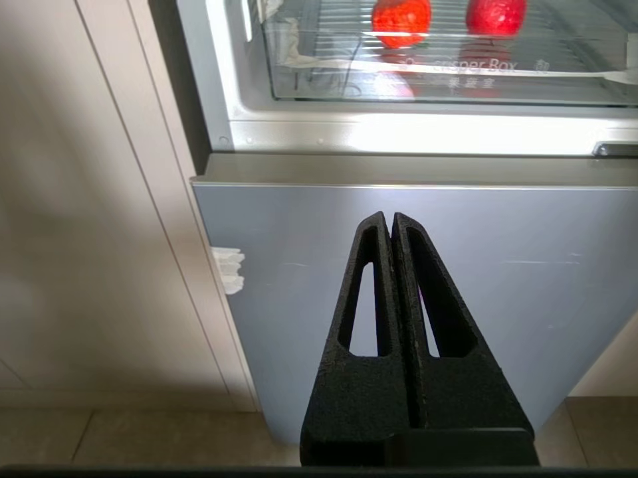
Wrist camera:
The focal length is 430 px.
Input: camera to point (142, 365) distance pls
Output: 973 mm.
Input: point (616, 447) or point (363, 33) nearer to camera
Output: I'd say point (363, 33).
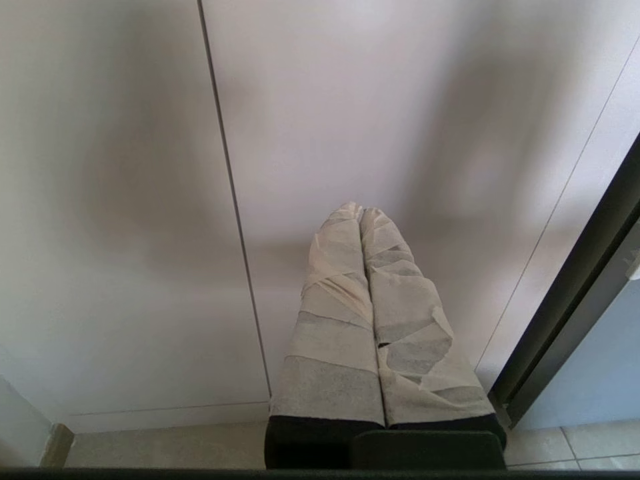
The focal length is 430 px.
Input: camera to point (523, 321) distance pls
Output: 884 mm.
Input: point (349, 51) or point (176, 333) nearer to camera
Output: I'd say point (349, 51).
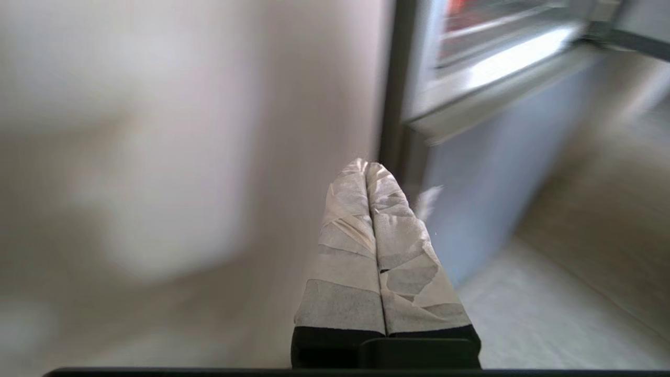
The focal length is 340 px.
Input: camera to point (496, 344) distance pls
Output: 1078 mm.
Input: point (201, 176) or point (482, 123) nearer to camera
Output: I'd say point (201, 176).
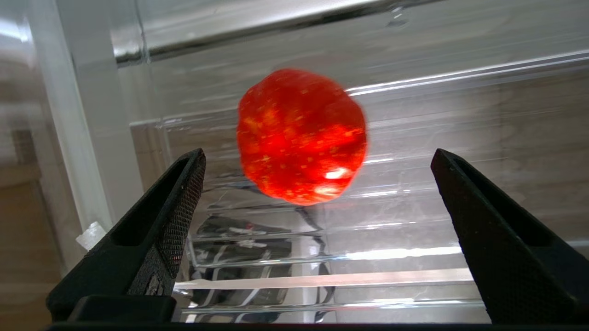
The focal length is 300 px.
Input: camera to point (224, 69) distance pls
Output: 281 mm.
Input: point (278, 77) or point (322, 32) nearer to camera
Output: I'd say point (278, 77).
